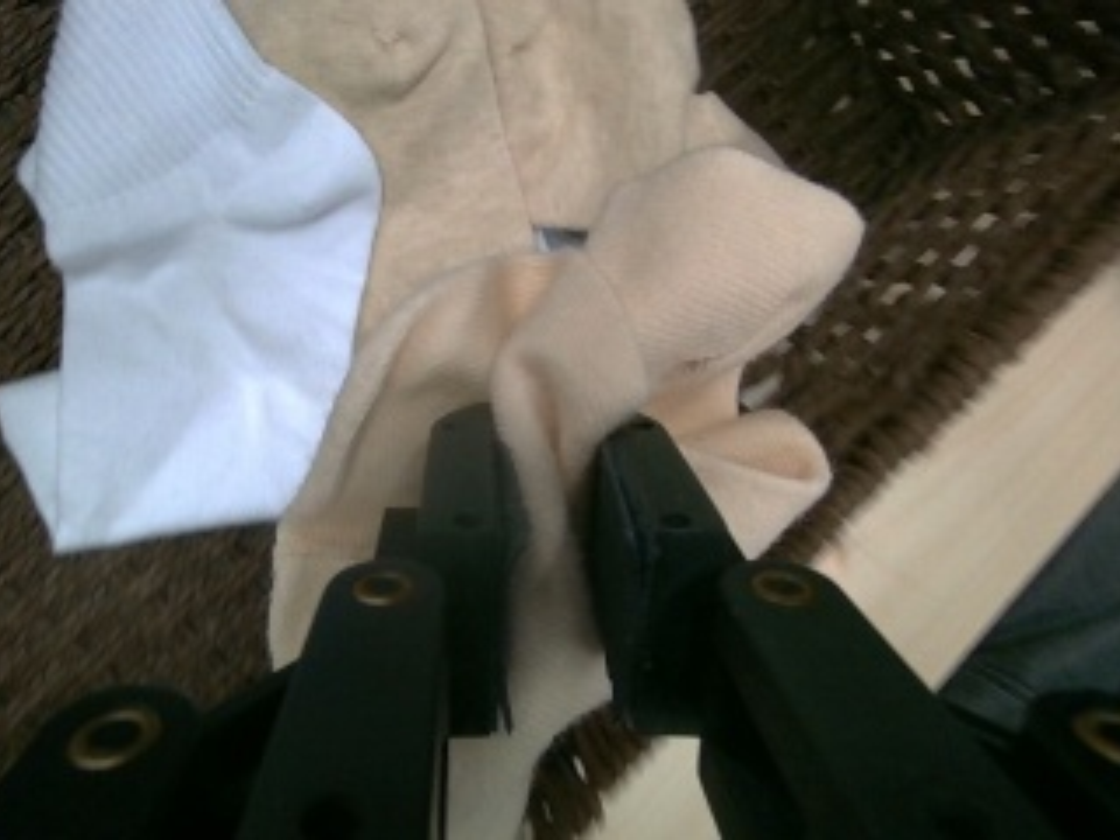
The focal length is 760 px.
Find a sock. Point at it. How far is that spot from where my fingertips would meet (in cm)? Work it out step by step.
Where the fingertips would meet: at (534, 470), depth ≈ 11.4 cm
Sock: at (197, 173), depth ≈ 19.8 cm
Ahead = object depth − fingertip depth = 19.8 − 11.4 = 8.4 cm
Right of the fingertips ≈ -8.1 cm
Down from the fingertips ≈ -7.2 cm
Straight-line distance = √(ahead² + right² + down²) = √(8.4² + (-8.1)² + (-7.2)²) = 13.7 cm
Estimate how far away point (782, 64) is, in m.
0.253
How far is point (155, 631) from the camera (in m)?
0.221
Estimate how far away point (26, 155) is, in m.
0.197
